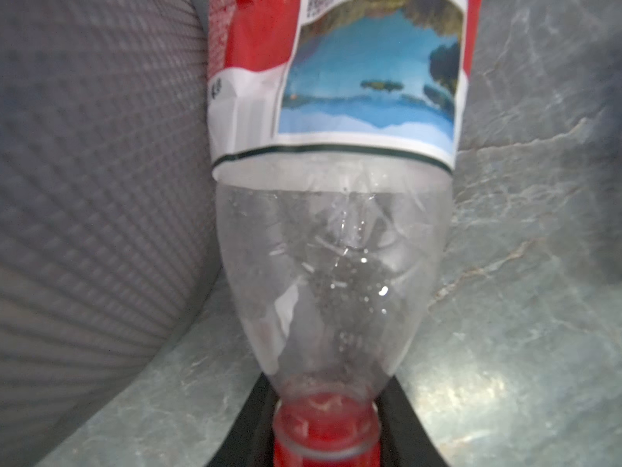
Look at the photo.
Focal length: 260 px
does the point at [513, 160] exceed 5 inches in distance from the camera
No.

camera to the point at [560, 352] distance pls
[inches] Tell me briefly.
Looks like 3.8 inches.

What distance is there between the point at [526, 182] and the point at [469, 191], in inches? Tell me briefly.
About 0.8 inches, straight-line.

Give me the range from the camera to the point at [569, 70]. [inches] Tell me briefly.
3.6 inches from the camera.

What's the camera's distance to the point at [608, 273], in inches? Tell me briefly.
Close to 3.7 inches.

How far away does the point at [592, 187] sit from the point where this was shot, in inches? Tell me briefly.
Looks like 3.6 inches.

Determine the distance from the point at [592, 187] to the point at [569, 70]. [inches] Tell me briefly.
Around 1.6 inches, point to point.

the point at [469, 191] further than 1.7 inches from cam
Yes.

